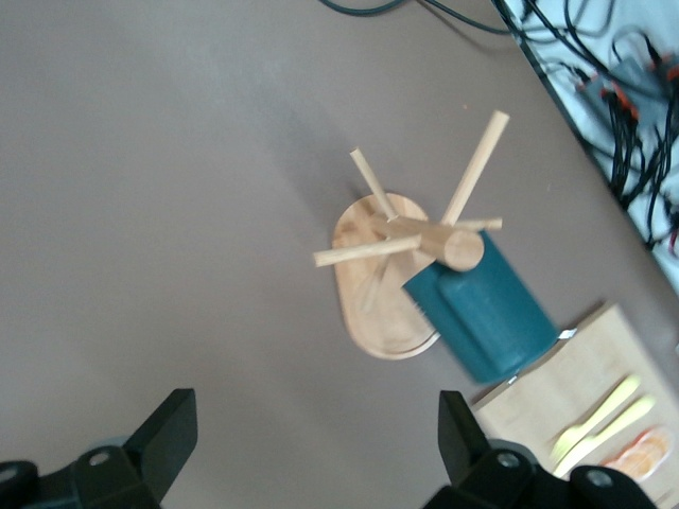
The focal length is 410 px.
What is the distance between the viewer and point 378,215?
0.483 meters

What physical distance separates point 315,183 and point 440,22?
24.8 centimetres

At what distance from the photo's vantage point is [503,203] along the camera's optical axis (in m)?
0.538

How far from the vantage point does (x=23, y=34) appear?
454 mm

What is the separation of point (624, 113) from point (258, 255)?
0.482 m

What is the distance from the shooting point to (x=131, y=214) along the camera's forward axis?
1.618 feet

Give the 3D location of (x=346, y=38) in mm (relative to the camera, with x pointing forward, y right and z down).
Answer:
(489, 4, -263)

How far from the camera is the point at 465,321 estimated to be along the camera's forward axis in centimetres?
27.6

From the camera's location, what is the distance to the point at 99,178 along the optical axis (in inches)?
19.03

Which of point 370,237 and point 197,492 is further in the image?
point 197,492

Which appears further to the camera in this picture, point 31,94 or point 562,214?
point 562,214

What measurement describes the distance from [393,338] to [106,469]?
0.459m

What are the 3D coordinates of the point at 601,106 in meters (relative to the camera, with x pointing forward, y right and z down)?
(0.520, 0.329, -0.195)

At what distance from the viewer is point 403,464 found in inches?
22.81

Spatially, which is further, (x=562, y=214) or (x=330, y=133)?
(x=562, y=214)

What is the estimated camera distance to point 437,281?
0.944 ft

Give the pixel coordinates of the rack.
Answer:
(395,279)

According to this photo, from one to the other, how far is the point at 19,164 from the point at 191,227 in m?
0.204
